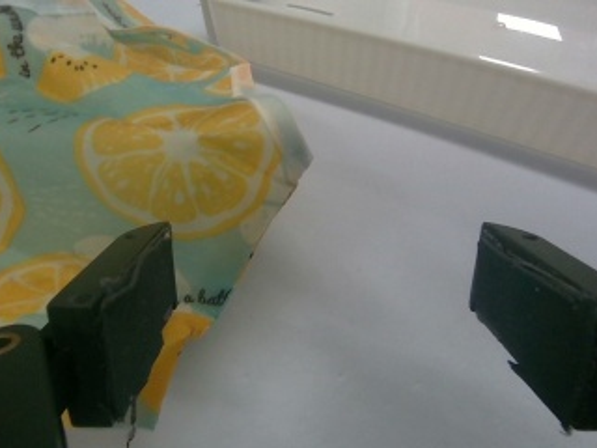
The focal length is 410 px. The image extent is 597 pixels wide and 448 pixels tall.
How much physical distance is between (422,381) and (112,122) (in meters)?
0.13

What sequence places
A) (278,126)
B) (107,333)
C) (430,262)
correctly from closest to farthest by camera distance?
(107,333), (278,126), (430,262)

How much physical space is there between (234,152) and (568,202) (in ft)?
0.51

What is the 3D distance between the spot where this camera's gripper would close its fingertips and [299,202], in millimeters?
74

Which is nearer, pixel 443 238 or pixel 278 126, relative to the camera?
pixel 278 126

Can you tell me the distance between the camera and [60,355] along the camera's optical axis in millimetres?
60

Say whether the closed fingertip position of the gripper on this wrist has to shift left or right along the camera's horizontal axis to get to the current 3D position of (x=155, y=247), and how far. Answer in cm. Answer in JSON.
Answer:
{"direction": "left", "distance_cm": 3.5}

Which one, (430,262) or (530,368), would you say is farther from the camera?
(430,262)

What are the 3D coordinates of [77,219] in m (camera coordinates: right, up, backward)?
(-0.061, 0.001, -0.111)

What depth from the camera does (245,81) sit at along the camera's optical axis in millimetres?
148

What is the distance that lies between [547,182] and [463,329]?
0.09 m

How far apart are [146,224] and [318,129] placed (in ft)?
0.40

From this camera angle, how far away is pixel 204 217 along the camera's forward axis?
0.11 m

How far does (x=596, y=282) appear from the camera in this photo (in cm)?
6.9

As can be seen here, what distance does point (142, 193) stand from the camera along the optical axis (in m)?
0.11

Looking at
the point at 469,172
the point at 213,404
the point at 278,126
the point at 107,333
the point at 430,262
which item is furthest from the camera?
the point at 469,172

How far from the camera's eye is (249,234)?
11.7cm

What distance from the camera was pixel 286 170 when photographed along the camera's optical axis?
0.382ft

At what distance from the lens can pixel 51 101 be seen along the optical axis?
0.12 metres

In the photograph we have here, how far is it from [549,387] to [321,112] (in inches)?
6.71

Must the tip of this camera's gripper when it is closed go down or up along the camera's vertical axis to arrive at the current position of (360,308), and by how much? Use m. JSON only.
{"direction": "down", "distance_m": 0.026}

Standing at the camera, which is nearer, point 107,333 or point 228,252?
point 107,333

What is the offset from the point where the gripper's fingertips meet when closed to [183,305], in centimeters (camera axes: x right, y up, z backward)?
(-4.0, -1.7, -0.5)

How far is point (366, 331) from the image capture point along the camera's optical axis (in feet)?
0.50

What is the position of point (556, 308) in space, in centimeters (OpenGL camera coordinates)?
(4.5, -1.5, -7.1)

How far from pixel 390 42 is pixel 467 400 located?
15.1cm

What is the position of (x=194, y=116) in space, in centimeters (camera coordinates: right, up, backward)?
(-3.0, 3.1, -11.6)
